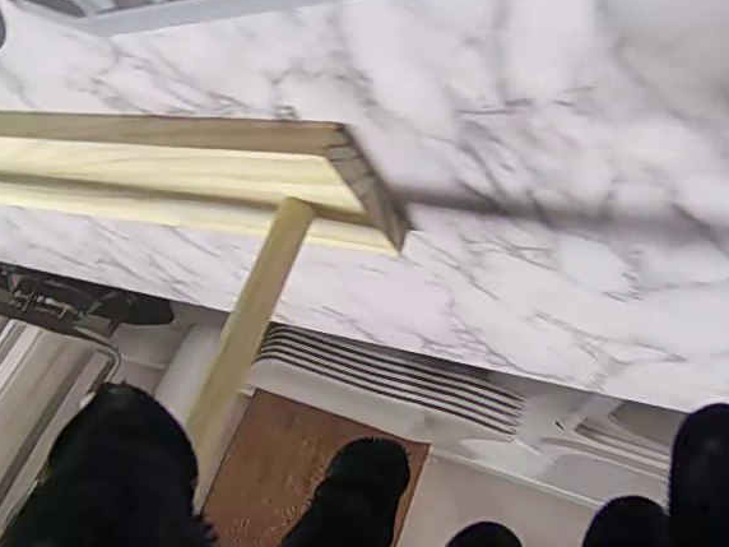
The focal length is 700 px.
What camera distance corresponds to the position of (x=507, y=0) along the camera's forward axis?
17.8 cm

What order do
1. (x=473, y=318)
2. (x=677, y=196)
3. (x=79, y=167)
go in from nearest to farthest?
(x=677, y=196) < (x=79, y=167) < (x=473, y=318)

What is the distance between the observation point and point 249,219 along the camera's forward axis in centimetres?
33.8

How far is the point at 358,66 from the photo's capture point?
0.224m

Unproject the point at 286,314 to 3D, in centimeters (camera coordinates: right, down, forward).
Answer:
(-5.9, 3.2, 53.9)

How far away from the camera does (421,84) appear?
0.221 metres

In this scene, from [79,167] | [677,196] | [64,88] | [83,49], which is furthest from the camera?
[79,167]

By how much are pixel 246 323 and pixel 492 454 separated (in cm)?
27.7

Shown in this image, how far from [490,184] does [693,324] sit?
0.413ft

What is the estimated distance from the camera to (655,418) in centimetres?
46.2

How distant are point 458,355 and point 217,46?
29.8 cm

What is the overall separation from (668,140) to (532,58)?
0.161ft

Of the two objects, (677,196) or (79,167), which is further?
(79,167)

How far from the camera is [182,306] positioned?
65.6 cm

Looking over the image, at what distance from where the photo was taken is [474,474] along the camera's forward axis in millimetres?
495

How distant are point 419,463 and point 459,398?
0.186ft

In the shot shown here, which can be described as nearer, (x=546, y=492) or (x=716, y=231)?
(x=716, y=231)

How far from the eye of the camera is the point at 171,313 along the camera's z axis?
0.662 m

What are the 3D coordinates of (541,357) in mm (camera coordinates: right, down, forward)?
(109, 52, 421)

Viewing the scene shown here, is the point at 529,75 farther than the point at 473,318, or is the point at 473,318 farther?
the point at 473,318

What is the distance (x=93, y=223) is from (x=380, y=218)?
0.272 m

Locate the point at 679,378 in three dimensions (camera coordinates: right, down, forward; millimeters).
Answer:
(174, 58, 373)

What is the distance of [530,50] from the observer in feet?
0.627
